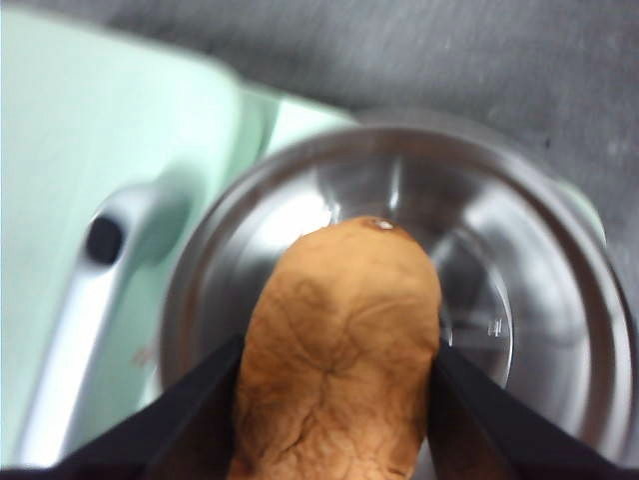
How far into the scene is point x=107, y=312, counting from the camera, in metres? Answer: approximately 0.179 m
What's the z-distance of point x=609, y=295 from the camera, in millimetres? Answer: approximately 134 mm
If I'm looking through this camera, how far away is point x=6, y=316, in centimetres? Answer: approximately 22.5 cm
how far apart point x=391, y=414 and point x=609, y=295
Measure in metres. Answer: approximately 0.082 m
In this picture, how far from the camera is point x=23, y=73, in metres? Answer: approximately 0.228 m
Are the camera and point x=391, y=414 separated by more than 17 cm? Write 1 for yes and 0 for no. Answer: 0
